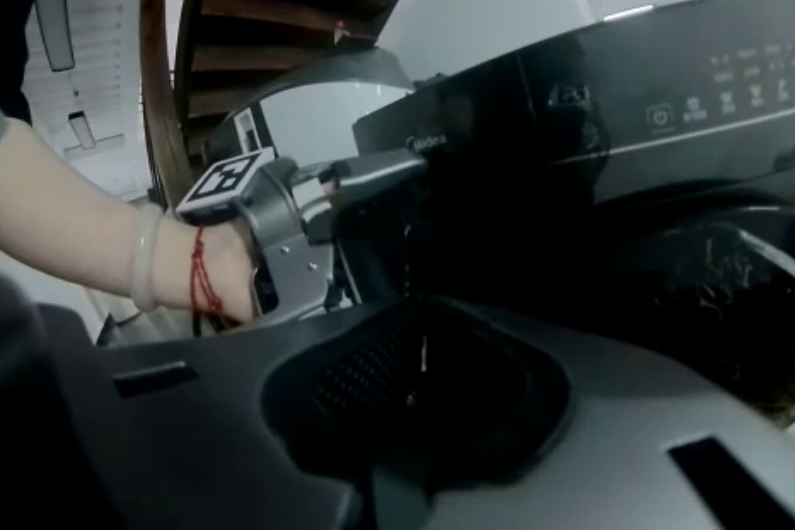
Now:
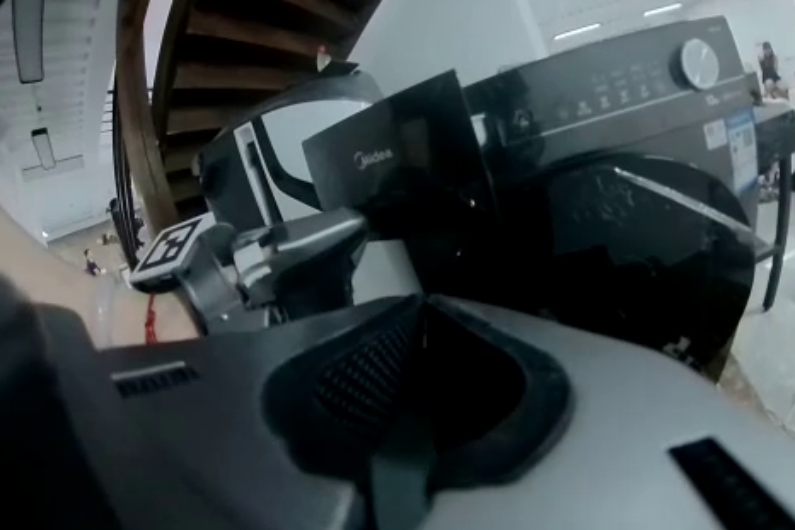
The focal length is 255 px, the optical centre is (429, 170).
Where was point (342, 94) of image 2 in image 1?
[352, 75]
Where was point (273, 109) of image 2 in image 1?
[273, 93]
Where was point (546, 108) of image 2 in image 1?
[632, 104]
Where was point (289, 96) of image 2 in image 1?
[291, 78]
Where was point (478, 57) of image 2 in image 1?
[521, 35]
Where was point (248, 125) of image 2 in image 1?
[247, 111]
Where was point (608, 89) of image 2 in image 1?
[733, 80]
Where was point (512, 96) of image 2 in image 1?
[573, 79]
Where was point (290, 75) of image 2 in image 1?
[318, 55]
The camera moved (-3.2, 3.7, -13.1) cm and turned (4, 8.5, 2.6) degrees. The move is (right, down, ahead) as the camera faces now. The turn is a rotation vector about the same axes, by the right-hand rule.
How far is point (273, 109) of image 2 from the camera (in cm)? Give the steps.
Same point in image 1: (273, 93)
Lens distortion: too large to triangulate
Estimated depth ≈ 60.7 cm
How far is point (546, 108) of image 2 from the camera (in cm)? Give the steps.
Same point in image 1: (632, 104)
Lens distortion: too large to triangulate
Estimated depth ≈ 30.3 cm
